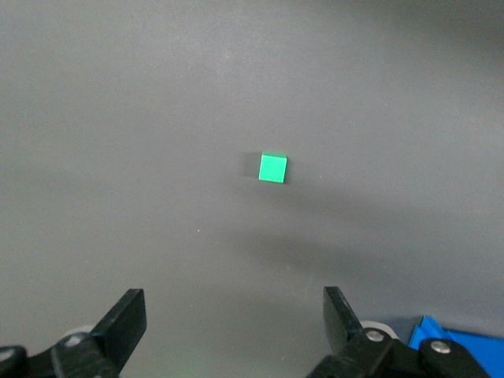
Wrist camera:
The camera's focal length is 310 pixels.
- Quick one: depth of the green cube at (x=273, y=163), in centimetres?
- About 43.4 centimetres
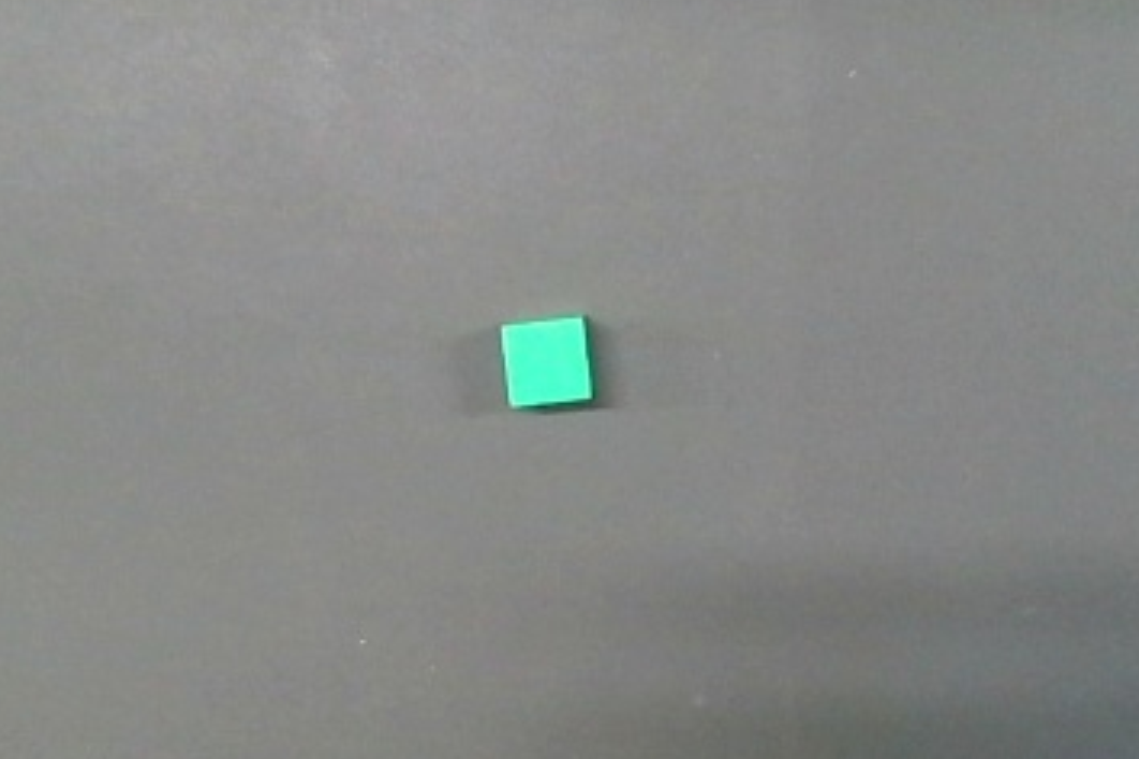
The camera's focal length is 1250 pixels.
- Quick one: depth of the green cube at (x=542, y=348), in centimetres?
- About 54.1 centimetres
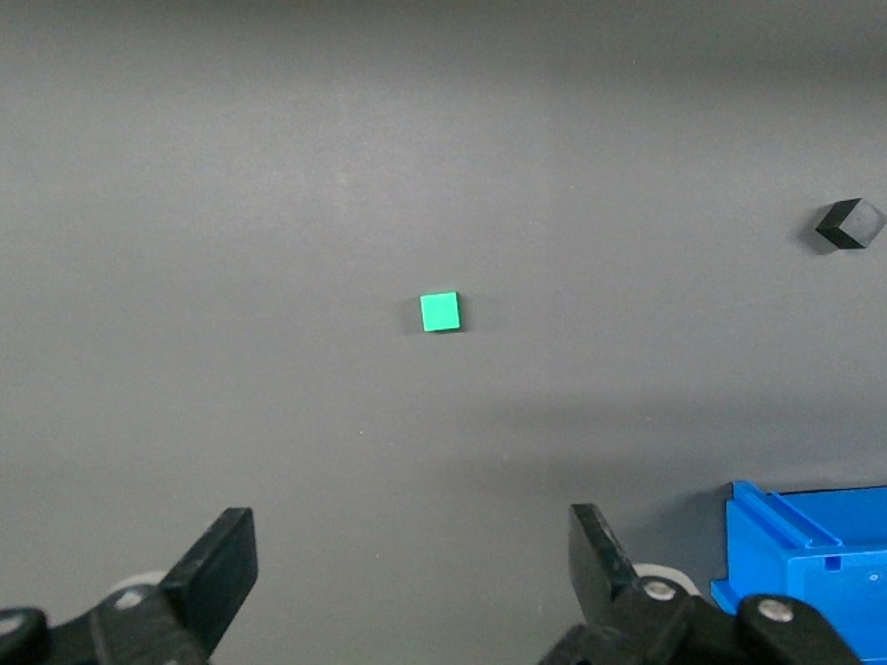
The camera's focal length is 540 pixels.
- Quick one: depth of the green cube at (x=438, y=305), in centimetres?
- About 54.1 centimetres
